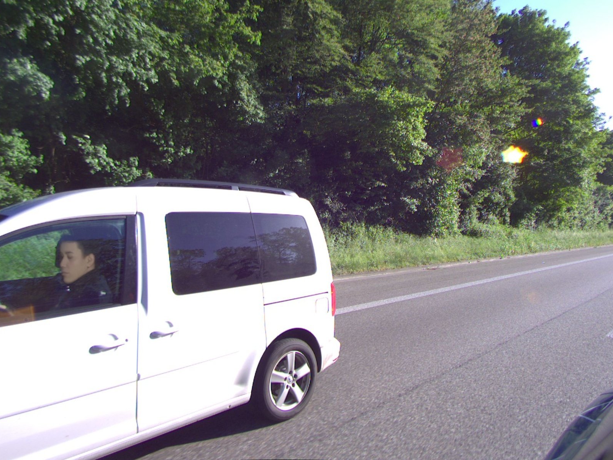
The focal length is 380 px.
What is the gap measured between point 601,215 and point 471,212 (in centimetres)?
3696

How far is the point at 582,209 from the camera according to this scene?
4595 centimetres

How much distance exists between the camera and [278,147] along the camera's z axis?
13.8 m

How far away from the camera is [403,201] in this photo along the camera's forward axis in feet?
64.1

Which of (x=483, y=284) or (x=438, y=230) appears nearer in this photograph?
(x=483, y=284)

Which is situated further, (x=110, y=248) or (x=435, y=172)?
(x=435, y=172)

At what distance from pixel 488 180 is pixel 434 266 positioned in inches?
674

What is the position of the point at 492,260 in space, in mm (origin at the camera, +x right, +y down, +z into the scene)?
(8227, 1297, 17480)

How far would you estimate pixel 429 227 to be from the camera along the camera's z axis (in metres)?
21.0

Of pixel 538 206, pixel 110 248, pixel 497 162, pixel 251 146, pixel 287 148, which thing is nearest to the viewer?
pixel 110 248

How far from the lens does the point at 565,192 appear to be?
125ft

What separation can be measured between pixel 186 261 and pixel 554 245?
30.0 meters

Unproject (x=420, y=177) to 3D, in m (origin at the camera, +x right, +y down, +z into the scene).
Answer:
(5.90, -2.63, 20.18)

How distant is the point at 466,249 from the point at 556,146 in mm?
22427

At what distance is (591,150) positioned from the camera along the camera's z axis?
3840 centimetres

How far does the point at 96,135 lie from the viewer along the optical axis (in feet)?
35.8

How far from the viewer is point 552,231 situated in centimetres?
3228

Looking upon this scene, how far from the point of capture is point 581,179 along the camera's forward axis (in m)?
34.2

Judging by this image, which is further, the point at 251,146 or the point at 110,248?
the point at 251,146

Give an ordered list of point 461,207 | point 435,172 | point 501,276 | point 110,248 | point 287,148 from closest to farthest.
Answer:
point 110,248 → point 501,276 → point 287,148 → point 435,172 → point 461,207

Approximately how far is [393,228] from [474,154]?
19.8ft

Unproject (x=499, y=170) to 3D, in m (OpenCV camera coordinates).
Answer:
(13.98, -4.15, 28.55)

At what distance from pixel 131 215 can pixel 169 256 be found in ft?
1.58
